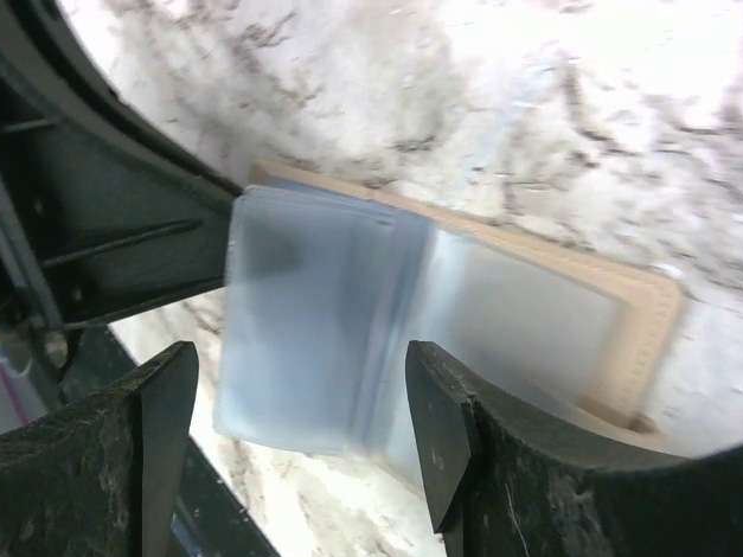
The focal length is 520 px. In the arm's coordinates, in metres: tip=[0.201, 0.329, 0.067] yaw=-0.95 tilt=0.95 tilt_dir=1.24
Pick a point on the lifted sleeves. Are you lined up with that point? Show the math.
Lifted sleeves: at (319, 308)
Where the gripper would land if lowered straight down: (387, 323)
Gap right in the picture ~ -0.019 m
Gap up in the picture ~ 0.006 m
Picture right, in the arm's axes = (cos(yaw), sin(yaw)) = (cos(-0.95), sin(-0.95)) = (0.582, -0.813)
Picture up, in the arm's axes = (-sin(yaw), cos(yaw)) = (0.813, 0.582)
Move = gap right * picture right + gap up * picture up = -0.019 * (0.582, -0.813) + 0.006 * (0.813, 0.582) = (-0.006, 0.019) m
New position = tip + move = (0.201, 0.329) + (-0.006, 0.019) = (0.195, 0.348) m
Length of the move = sqrt((-0.006)**2 + 0.019**2) = 0.01992 m
Lined up (within 0.02 m)? 0.01992 < 0.02, so yes
